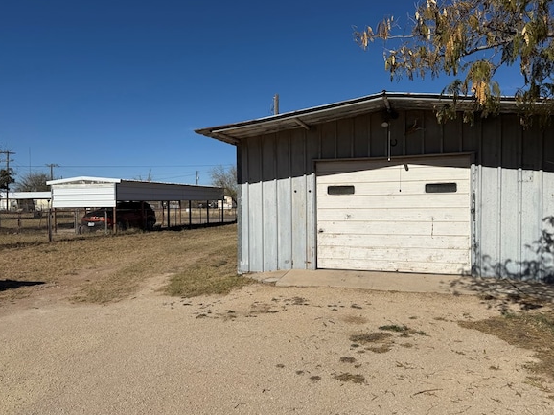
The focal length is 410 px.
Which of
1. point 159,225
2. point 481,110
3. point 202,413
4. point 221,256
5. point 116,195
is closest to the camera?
point 202,413

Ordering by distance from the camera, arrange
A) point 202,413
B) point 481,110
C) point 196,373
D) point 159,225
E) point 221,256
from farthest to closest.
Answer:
point 159,225
point 221,256
point 481,110
point 196,373
point 202,413

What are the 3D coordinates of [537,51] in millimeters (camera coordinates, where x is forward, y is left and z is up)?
(4162, -2658, 1596)

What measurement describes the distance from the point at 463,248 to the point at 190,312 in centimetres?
477

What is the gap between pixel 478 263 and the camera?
23.0 feet

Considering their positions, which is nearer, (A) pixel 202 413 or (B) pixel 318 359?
(A) pixel 202 413

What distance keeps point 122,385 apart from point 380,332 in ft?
8.95

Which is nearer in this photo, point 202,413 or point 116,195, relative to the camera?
point 202,413

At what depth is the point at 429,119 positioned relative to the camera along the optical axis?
7217 mm

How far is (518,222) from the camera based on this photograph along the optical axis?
6.79 m

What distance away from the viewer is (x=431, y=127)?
722cm

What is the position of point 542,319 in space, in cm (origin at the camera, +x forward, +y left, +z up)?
(487, -318, -134)

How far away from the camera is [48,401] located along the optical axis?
124 inches

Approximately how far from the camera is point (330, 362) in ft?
12.4

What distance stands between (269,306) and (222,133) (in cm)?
355

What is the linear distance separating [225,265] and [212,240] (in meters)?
7.71

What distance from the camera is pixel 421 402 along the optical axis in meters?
3.04

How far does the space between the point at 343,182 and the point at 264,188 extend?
158 centimetres

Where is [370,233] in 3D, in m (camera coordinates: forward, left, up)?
(7.72, -1.77, -0.49)

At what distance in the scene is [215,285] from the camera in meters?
7.34

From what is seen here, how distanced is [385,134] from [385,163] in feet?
1.72

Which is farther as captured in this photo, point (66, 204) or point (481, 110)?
point (66, 204)

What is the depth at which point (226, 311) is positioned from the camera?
5597mm
